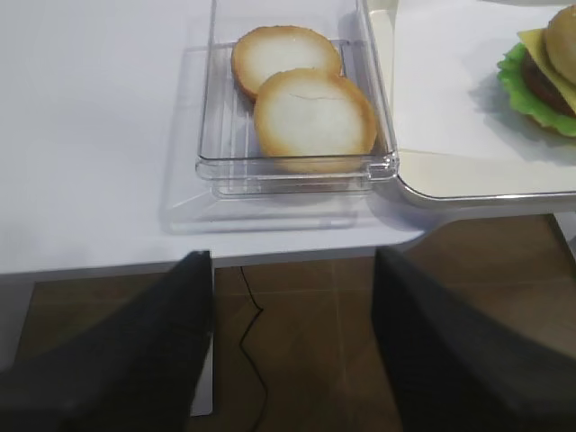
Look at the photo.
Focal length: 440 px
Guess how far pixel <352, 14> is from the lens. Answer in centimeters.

44.8

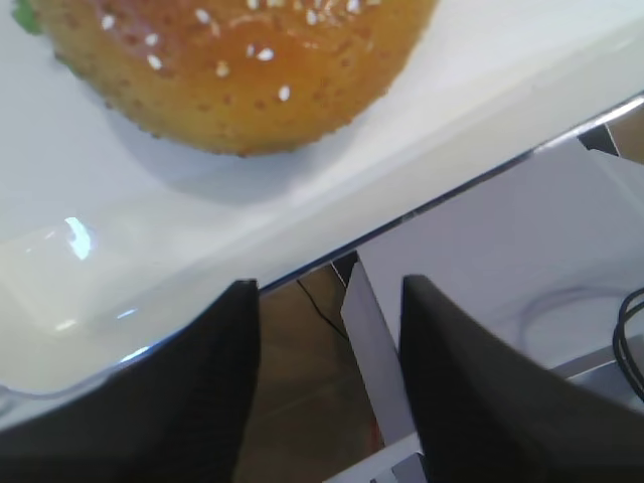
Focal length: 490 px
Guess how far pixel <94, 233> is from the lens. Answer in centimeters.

19.0

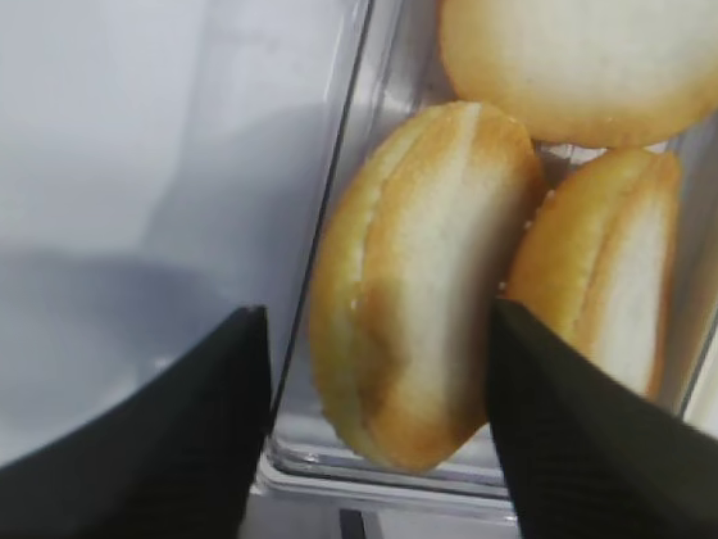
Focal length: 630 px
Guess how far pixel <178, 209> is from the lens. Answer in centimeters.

18.7

